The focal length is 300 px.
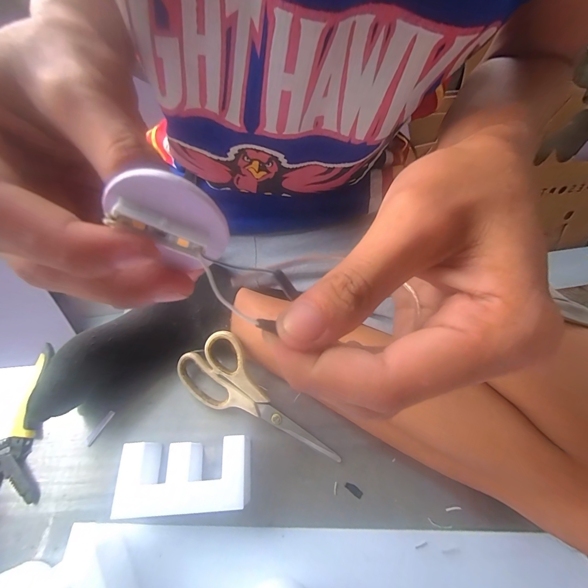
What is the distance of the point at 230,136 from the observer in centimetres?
23.4

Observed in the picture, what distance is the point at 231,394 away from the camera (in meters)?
0.315

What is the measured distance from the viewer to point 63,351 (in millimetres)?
284

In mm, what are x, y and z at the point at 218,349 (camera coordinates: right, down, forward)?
(-80, 59, 323)

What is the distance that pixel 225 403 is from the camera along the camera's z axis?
0.318 meters

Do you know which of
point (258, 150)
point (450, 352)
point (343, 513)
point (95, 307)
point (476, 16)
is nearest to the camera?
point (450, 352)

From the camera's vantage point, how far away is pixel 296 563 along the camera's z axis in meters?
0.264

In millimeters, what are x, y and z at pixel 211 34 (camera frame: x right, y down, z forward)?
(-51, -162, 190)

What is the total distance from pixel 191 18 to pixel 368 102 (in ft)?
0.396

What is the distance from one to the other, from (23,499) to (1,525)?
2.3cm

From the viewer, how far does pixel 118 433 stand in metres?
0.315

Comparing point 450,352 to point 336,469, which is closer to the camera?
point 450,352

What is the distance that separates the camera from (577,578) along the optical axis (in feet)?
0.829

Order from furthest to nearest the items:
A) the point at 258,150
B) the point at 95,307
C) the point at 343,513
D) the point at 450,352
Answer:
the point at 95,307, the point at 343,513, the point at 258,150, the point at 450,352

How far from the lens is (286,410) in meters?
0.320

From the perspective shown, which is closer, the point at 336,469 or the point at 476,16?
the point at 476,16

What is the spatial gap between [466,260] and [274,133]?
0.611ft

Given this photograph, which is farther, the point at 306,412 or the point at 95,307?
the point at 95,307

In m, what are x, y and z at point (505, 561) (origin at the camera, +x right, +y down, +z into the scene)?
(0.178, 0.226, 0.257)

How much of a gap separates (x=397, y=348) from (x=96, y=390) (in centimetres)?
33.0

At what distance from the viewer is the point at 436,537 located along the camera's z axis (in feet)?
0.870

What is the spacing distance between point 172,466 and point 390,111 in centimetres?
33.2

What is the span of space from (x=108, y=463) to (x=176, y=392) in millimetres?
88
